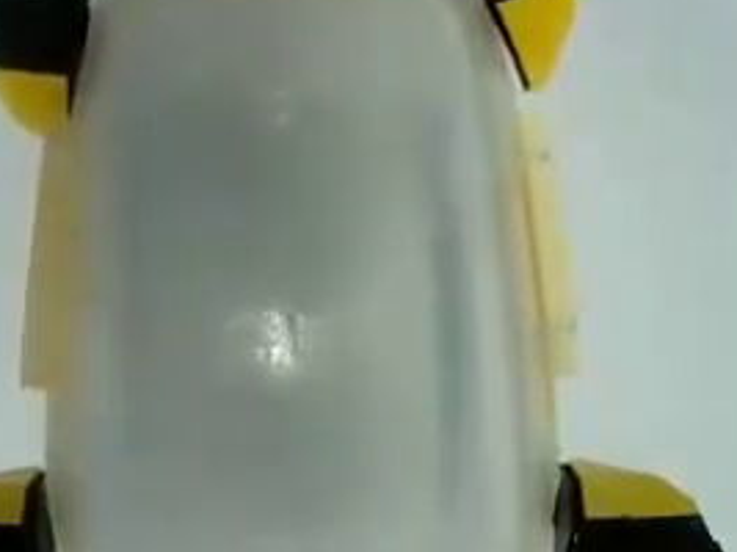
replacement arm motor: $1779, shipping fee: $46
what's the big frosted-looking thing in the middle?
it looks like a translucent plastic bottle or container seen up close.
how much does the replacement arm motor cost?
$1779
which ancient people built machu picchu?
the inca built machu picchu in the 15th century.
Say whether point column 379, row 401 sits closer to the lens than point column 26, row 420 does.
yes
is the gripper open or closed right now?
it's open, with its parts spread apart on either side of the view.
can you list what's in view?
there's a big cloudy see-through object, yellow and black pieces at the corners, pale yellow strips at the sides and a whitish background.
